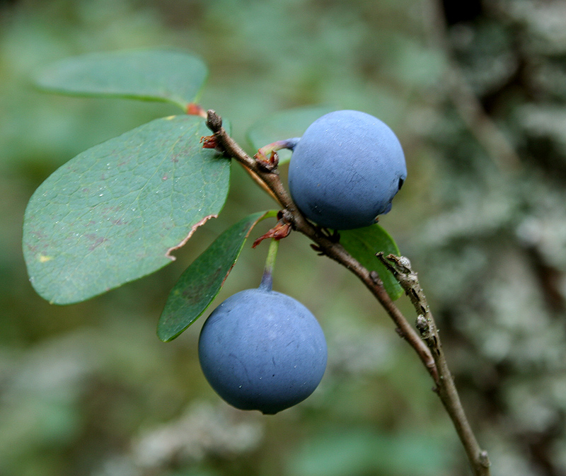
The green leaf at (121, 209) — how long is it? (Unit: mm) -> around 16 mm
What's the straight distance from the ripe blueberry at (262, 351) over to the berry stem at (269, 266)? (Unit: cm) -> around 0.9 cm
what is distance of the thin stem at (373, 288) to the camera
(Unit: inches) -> around 2.4 in
